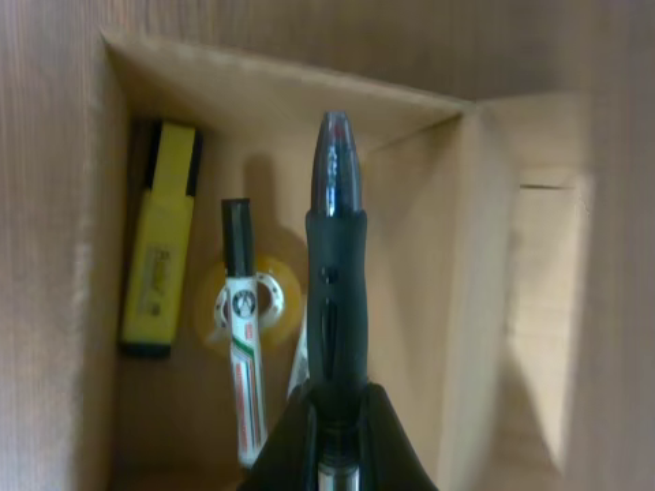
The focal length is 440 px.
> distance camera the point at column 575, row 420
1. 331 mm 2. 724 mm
1
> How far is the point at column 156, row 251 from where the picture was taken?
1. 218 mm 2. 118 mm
1
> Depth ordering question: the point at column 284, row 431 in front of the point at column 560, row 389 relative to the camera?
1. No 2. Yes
2
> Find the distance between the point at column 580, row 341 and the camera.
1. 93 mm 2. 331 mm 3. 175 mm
2
